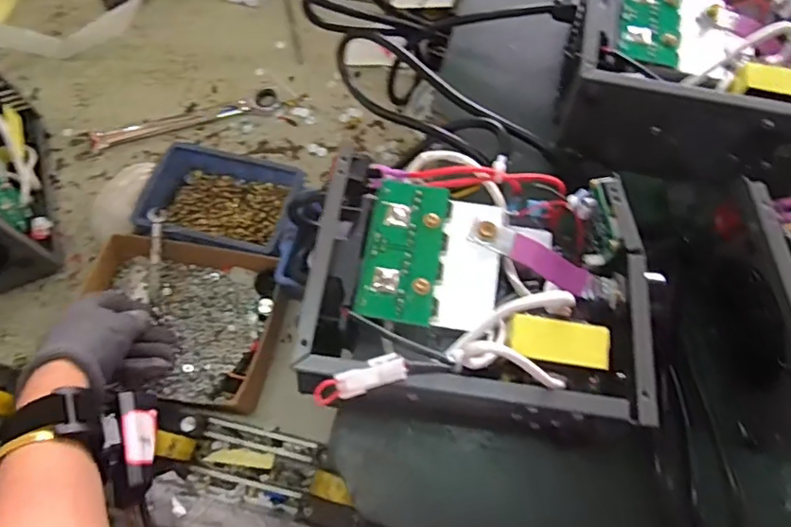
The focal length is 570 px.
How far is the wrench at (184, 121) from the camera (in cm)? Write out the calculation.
Edge pixels: (88, 143), (279, 97)
Real span parallel to the image plane ≈ 22.1 cm
Apparent span = √((279 − 88)² + (143 − 97)²) = 196 px
Depth = focal length × real span / apparent span = 570 × 22.1 / 196 = 64.3 cm
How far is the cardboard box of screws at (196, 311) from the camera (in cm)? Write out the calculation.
Edge pixels: (84, 289), (281, 328)
Real span parallel to the image plane ≈ 18.1 cm
Apparent span = √((281 − 84)² + (328 − 289)²) = 201 px
Depth = focal length × real span / apparent span = 570 × 18.1 / 201 = 51.3 cm
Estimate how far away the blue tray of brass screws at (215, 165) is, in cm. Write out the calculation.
Edge pixels: (145, 184), (285, 214)
Real span parallel to the image plane ≈ 14.5 cm
Apparent span = √((285 − 145)² + (214 − 184)²) = 143 px
Depth = focal length × real span / apparent span = 570 × 14.5 / 143 = 57.8 cm
